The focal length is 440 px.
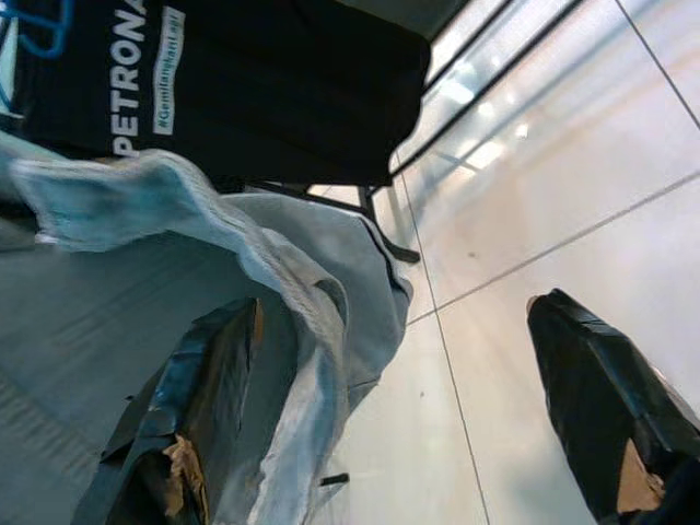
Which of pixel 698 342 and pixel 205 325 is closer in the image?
pixel 205 325

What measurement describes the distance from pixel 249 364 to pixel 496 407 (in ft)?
2.556

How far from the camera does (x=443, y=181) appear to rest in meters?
0.961

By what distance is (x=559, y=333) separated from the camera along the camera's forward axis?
91 millimetres

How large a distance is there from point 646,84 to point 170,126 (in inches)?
27.71

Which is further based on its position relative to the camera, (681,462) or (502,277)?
(502,277)

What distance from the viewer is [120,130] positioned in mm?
610

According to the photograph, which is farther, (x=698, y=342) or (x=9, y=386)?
(x=698, y=342)

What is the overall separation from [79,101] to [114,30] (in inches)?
4.01

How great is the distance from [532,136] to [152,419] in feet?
2.790

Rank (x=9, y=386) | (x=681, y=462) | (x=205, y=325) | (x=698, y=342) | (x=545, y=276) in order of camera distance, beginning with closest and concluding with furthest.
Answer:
1. (x=681, y=462)
2. (x=205, y=325)
3. (x=9, y=386)
4. (x=698, y=342)
5. (x=545, y=276)

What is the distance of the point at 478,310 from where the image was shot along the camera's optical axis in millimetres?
840

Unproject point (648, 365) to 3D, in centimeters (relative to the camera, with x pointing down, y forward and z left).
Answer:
(1.8, 7.4, -5.0)

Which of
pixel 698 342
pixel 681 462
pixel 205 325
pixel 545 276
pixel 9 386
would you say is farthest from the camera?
pixel 545 276

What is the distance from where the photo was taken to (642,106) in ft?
2.133

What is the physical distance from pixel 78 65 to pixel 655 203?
794 millimetres

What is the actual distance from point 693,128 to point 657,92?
81 millimetres

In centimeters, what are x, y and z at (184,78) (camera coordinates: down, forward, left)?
(-25.5, 62.7, 23.8)

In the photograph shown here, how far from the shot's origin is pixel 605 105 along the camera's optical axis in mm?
697

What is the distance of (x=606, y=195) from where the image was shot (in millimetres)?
676

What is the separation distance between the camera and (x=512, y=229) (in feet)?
2.625

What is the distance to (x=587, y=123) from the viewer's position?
2.351 feet

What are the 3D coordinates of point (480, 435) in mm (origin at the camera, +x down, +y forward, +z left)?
(328, 803, -237)
